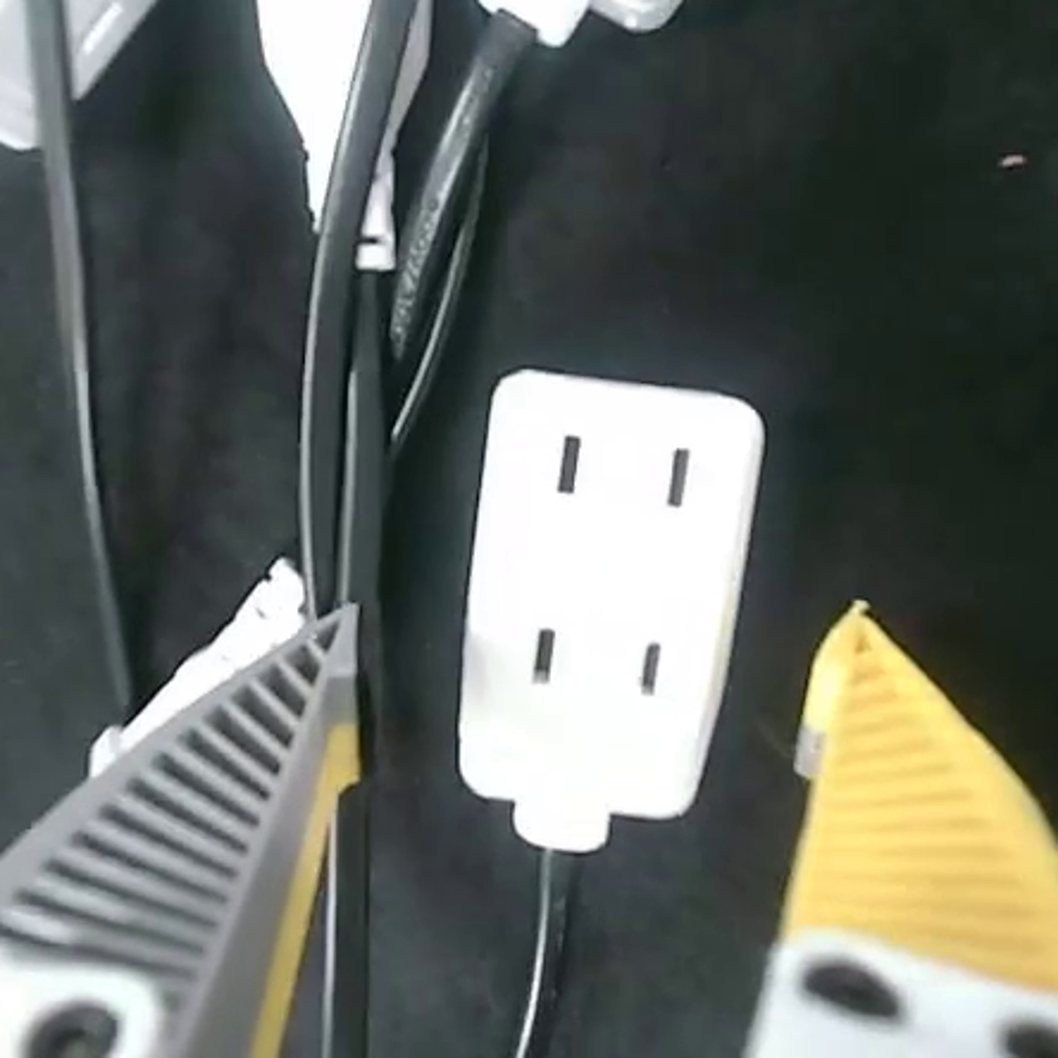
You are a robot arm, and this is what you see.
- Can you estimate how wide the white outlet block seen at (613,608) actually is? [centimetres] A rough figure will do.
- Approximately 3 cm.
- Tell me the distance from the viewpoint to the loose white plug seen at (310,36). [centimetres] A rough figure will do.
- 13 cm.
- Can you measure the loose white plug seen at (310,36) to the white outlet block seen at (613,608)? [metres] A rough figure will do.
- Somewhere around 0.07 m.
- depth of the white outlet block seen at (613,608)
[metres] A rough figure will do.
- Somewhere near 0.12 m.
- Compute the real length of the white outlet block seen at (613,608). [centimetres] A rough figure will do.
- It's about 6 cm long.
